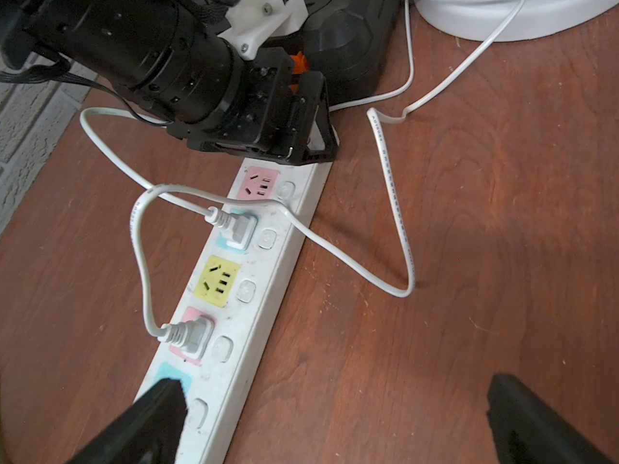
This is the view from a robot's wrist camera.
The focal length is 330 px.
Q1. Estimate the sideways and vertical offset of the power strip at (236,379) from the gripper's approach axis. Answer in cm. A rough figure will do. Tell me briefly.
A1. It's 8 cm left and 11 cm down.

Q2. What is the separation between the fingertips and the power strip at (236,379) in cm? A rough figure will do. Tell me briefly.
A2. I'd put it at 17 cm.

